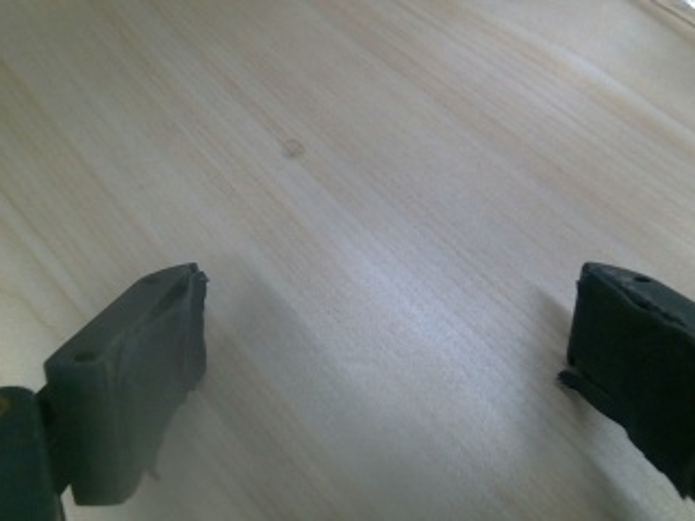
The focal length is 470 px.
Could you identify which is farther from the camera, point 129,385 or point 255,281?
point 255,281

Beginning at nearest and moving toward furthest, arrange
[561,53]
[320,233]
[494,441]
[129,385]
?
[129,385] → [494,441] → [320,233] → [561,53]

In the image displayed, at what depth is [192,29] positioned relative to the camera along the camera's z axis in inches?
5.73

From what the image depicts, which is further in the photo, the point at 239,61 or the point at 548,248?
the point at 239,61

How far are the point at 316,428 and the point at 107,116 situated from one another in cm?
10.4

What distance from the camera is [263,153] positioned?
12.6cm

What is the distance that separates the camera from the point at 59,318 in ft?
0.36

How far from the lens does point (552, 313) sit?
0.11 meters

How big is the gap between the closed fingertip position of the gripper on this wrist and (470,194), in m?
0.03

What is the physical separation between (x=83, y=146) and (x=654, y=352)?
5.51 inches

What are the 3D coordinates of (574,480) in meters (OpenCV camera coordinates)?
(0.045, 0.043, 0.092)

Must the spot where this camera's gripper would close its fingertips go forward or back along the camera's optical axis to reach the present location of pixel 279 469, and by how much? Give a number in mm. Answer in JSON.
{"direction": "back", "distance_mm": 18}

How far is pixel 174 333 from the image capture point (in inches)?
3.05

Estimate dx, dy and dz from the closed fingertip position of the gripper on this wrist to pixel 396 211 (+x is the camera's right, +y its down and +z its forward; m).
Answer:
(0.004, -0.019, 0.005)

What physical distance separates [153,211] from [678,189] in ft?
0.43

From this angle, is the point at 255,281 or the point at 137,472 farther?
the point at 255,281

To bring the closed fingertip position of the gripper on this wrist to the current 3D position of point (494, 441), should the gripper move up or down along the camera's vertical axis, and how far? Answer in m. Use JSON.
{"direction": "down", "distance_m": 0.030}

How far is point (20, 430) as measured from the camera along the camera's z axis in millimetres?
54

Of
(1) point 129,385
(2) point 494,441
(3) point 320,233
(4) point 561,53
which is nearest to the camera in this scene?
(1) point 129,385

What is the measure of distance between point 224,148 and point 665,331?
0.11 meters

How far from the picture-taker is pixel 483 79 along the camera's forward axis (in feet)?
0.44

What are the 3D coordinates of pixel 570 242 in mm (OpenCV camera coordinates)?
(53, -4, 113)

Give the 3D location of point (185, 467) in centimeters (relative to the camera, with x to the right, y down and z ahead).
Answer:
(-3.3, 4.2, 9.6)

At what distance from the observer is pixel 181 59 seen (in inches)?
5.53

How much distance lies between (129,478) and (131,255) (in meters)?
0.06

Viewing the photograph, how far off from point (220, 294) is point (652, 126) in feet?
0.40

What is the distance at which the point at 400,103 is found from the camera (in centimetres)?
13.1
